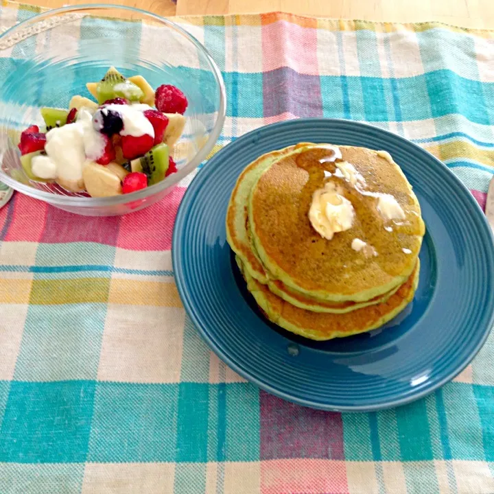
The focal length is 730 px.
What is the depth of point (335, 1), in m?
0.728
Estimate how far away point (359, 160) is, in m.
0.511
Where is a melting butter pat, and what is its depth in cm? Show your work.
Location: (330, 212)
Opposite edges: (325, 184), (332, 237)
Apparent size = √((332 − 325)² + (237 − 184)²) = 53 px
True size ≈ 3.6 cm
Distance from the camera = focal length × true size / apparent size = 730 × 3.6 / 53 = 49.6 cm
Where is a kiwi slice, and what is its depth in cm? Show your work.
Location: (117, 88)
Opposite edges: (97, 84), (143, 92)
Apparent size = √((143 − 97)² + (92 − 84)²) = 47 px
True size ≈ 3.6 cm
Distance from the camera = focal length × true size / apparent size = 730 × 3.6 / 47 = 55.9 cm
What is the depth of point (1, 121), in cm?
56.6
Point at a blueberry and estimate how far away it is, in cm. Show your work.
Location: (108, 121)
Opposite edges: (92, 116), (123, 127)
Apparent size = √((123 − 92)² + (127 − 116)²) = 33 px
True size ≈ 2.2 cm
Distance from the camera = focal length × true size / apparent size = 730 × 2.2 / 33 = 48.7 cm
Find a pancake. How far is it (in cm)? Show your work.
Location: (331, 321)
Opposite edges: (263, 311), (403, 309)
Apparent size = √((403 − 263)² + (311 − 309)²) = 140 px
True size ≈ 9.4 cm
Distance from the camera = focal length × true size / apparent size = 730 × 9.4 / 140 = 49.0 cm
